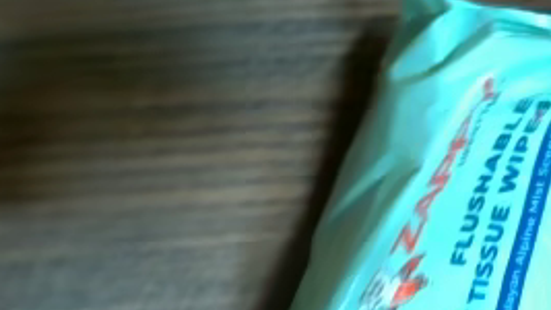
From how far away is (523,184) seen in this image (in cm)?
12.4

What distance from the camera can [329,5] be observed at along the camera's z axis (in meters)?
0.135

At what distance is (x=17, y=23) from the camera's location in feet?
0.400

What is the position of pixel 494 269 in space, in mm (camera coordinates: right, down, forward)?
(40, 21, 125)

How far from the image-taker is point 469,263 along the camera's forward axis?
12.4 cm

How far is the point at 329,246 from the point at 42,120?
0.196 ft

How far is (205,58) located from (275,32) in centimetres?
1.5

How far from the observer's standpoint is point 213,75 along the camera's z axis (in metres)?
0.132

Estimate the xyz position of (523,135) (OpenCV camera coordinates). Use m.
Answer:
(0.044, -0.003, 0.123)

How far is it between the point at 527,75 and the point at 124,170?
77 mm

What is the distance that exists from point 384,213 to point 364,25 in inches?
1.57

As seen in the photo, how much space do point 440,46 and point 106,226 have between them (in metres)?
0.072

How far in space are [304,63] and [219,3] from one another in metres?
0.020

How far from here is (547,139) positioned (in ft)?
0.406

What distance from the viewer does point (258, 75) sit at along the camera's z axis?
0.441 ft

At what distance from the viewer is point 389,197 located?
12.2 cm

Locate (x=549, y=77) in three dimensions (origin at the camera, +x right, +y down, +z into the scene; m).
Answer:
(0.049, -0.014, 0.123)

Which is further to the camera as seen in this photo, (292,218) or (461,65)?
(292,218)

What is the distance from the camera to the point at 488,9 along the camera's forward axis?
0.122 metres

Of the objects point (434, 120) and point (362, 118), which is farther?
point (362, 118)
